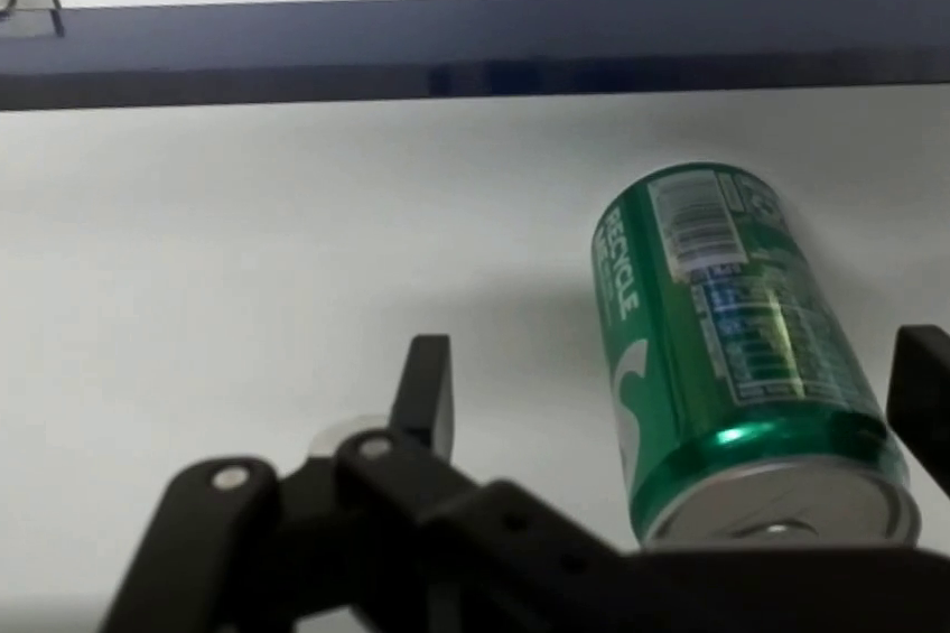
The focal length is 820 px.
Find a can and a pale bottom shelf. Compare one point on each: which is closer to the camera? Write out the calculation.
Can: at (707, 323), depth ≈ 18.0 cm
Pale bottom shelf: at (163, 266), depth ≈ 23.9 cm
Comparison: 18.0 < 23.9
Closer: can
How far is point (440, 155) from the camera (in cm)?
22.0
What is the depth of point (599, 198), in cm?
22.9
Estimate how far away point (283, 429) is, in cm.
27.9
